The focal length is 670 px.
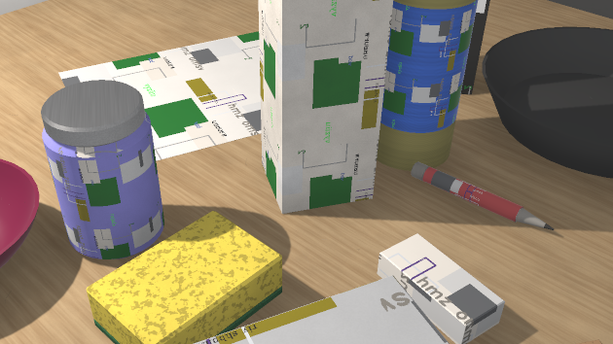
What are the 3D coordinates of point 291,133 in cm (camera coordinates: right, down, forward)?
(-1.1, -2.9, 50.3)

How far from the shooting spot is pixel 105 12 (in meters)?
0.87

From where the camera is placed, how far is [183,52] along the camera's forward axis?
0.78m

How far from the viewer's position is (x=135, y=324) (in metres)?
0.40

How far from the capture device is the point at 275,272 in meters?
0.46

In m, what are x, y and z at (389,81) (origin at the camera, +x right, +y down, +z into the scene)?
(0.068, -0.075, 0.559)

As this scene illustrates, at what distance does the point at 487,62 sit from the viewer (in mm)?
678

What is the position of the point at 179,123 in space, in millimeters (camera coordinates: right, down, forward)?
(-124, -47, 654)

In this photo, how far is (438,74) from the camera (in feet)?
1.78

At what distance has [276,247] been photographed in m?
0.52

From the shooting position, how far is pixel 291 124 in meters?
0.50

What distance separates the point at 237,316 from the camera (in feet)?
1.46
